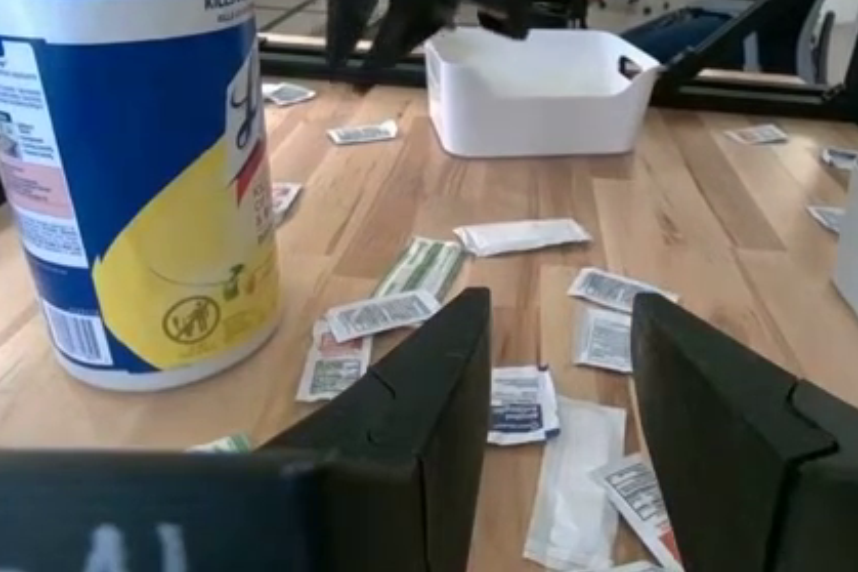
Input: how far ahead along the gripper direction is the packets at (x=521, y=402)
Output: It's 17.0 cm.
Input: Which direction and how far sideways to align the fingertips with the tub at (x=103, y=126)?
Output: From here, 16.6 cm to the left.
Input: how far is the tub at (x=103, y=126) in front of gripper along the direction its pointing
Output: About 14.6 cm.
